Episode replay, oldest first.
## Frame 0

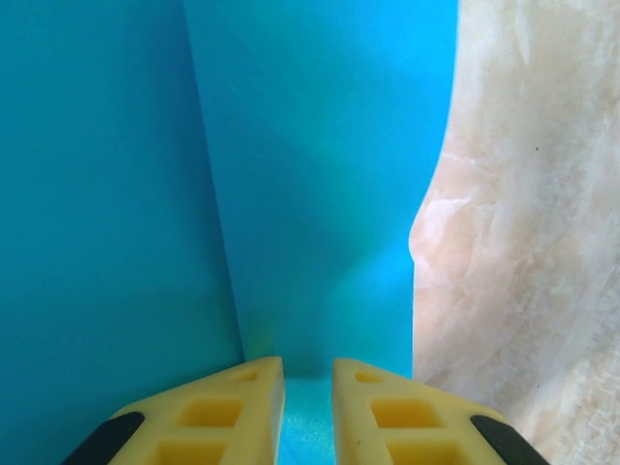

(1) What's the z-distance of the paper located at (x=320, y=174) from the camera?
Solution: Looks like 8.4 cm.
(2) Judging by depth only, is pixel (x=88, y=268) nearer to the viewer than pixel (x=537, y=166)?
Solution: Yes
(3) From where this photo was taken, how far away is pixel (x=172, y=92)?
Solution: Roughly 6.4 cm from the viewpoint.
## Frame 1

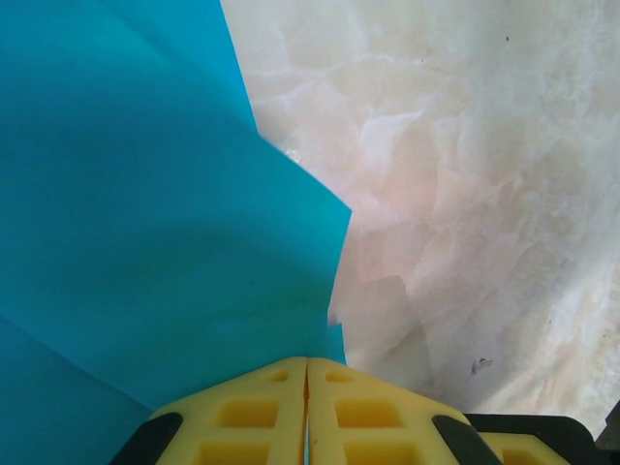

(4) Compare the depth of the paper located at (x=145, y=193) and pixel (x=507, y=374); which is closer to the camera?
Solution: The paper located at (x=145, y=193) is in front.
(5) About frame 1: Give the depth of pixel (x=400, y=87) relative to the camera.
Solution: Estimated at 9.3 cm.
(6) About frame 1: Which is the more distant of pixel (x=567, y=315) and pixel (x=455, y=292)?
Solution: I'd go with pixel (x=567, y=315).
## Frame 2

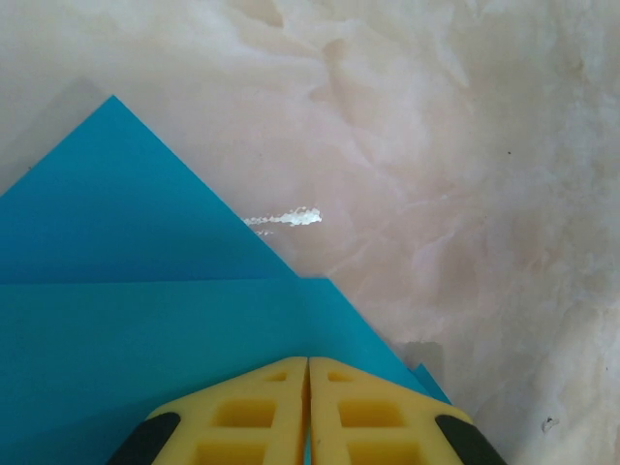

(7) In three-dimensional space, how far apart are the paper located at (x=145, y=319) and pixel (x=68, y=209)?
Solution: Roughly 2.5 cm.
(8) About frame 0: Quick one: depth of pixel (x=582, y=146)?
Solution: Close to 16.3 cm.
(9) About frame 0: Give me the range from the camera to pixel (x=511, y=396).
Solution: Roughly 18.1 cm.
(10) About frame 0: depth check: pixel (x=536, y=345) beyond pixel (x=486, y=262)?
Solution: Yes
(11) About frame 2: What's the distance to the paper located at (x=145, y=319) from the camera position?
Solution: Depth: 7.3 cm.
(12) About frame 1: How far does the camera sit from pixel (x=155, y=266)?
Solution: I'd estimate 6.7 cm.
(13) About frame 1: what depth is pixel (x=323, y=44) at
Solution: The camera is 7.8 cm from pixel (x=323, y=44).
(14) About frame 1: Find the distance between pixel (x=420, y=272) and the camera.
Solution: Close to 11.3 cm.
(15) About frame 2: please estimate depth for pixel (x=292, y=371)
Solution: Pixel (x=292, y=371) sits about 8.1 cm away.
